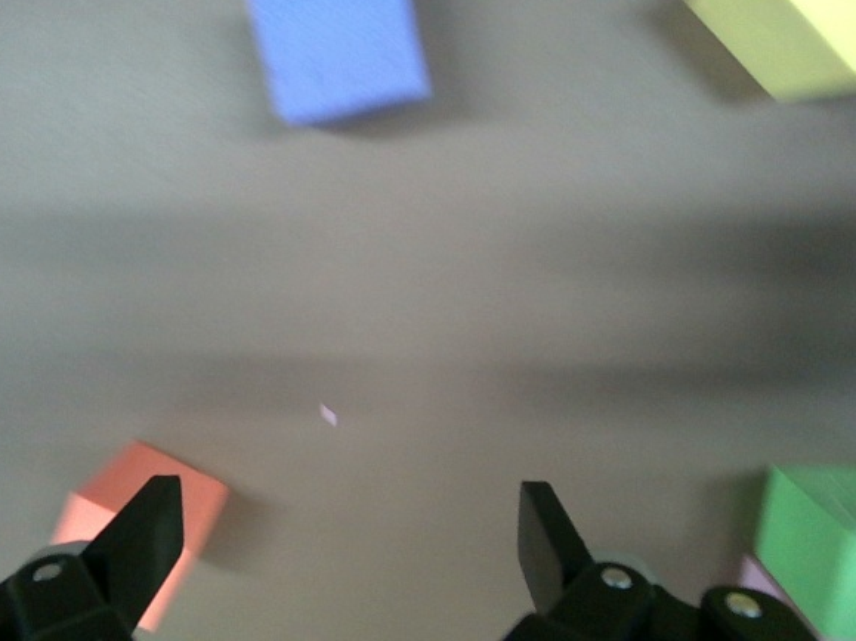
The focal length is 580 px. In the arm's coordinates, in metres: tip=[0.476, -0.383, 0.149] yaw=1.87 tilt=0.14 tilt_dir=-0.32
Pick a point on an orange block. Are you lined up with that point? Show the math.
Orange block: pixel (198, 499)
Where the gripper would land: (391, 350)
Gap right in the image ≈ -0.107 m
Gap up in the image ≈ -0.081 m
Image right, in the arm's axes = (cos(yaw), sin(yaw)) = (cos(1.87), sin(1.87)) = (-0.295, 0.956)
Image up, in the arm's axes = (-sin(yaw), cos(yaw)) = (-0.956, -0.295)
Move = gap right · image right + gap up · image up = -0.107 · (-0.295, 0.956) + (-0.081) · (-0.956, -0.295) = (0.109, -0.078) m
New position = tip + move = (0.476, -0.383) + (0.109, -0.078) = (0.585, -0.461) m
Length of the move = √(0.109² + (-0.078)²) = 0.134 m
Lined up (within 0.02 m)? 0.134 ≥ 0.02, so no
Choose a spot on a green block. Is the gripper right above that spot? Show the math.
Green block: pixel (812, 538)
Where the gripper would land: (391, 350)
Gap right in the image ≈ 0.213 m
Gap up in the image ≈ -0.087 m
Image right, in the arm's axes = (cos(yaw), sin(yaw)) = (cos(1.87), sin(1.87)) = (-0.295, 0.956)
Image up, in the arm's axes = (-sin(yaw), cos(yaw)) = (-0.956, -0.295)
Move = gap right · image right + gap up · image up = 0.213 · (-0.295, 0.956) + (-0.087) · (-0.956, -0.295) = (0.020, 0.229) m
New position = tip + move = (0.476, -0.383) + (0.020, 0.229) = (0.496, -0.154) m
Length of the move = √(0.020² + 0.229²) = 0.230 m
Lined up (within 0.02 m)? 0.230 ≥ 0.02, so no
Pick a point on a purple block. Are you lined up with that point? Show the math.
Purple block: pixel (336, 28)
Where the gripper would land: (391, 350)
Gap right in the image ≈ -0.015 m
Gap up in the image ≈ 0.151 m
Image right, in the arm's axes = (cos(yaw), sin(yaw)) = (cos(1.87), sin(1.87)) = (-0.295, 0.956)
Image up, in the arm's axes = (-sin(yaw), cos(yaw)) = (-0.956, -0.295)
Move = gap right · image right + gap up · image up = -0.015 · (-0.295, 0.956) + 0.151 · (-0.956, -0.295) = (-0.140, -0.059) m
New position = tip + move = (0.476, -0.383) + (-0.140, -0.059) = (0.336, -0.442) m
Length of the move = √((-0.140)² + (-0.059)²) = 0.152 m
Lined up (within 0.02 m)? 0.152 ≥ 0.02, so no
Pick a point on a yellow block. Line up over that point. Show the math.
Yellow block: pixel (782, 8)
Where the gripper would land: (391, 350)
Gap right in the image ≈ 0.159 m
Gap up in the image ≈ 0.156 m
Image right, in the arm's axes = (cos(yaw), sin(yaw)) = (cos(1.87), sin(1.87)) = (-0.295, 0.956)
Image up, in the arm's axes = (-sin(yaw), cos(yaw)) = (-0.956, -0.295)
Move = gap right · image right + gap up · image up = 0.159 · (-0.295, 0.956) + 0.156 · (-0.956, -0.295) = (-0.196, 0.106) m
New position = tip + move = (0.476, -0.383) + (-0.196, 0.106) = (0.280, -0.277) m
Length of the move = √((-0.196)² + 0.106²) = 0.223 m
Already lined up (within 0.02 m)? 0.223 ≥ 0.02, so no
